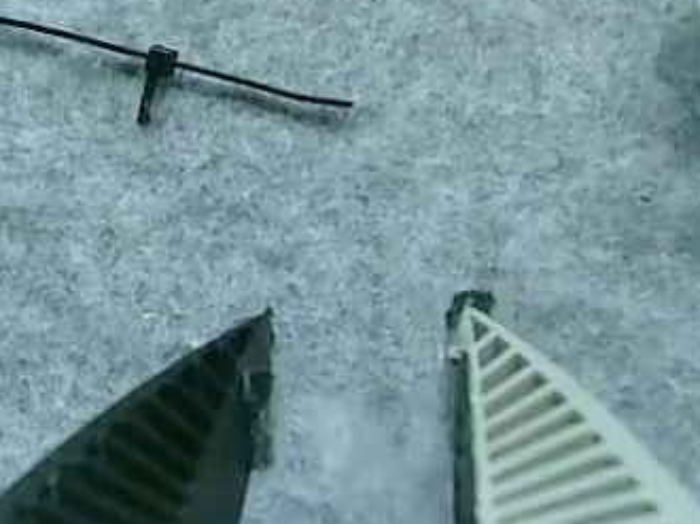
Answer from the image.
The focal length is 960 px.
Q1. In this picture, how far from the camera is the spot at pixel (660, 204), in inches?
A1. 6.1 in

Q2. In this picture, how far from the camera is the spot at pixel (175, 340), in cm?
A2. 16.5 cm

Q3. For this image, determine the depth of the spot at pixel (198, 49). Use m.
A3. 0.166 m

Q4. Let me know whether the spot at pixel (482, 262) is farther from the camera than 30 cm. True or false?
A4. false

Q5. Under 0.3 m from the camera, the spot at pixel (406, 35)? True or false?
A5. true

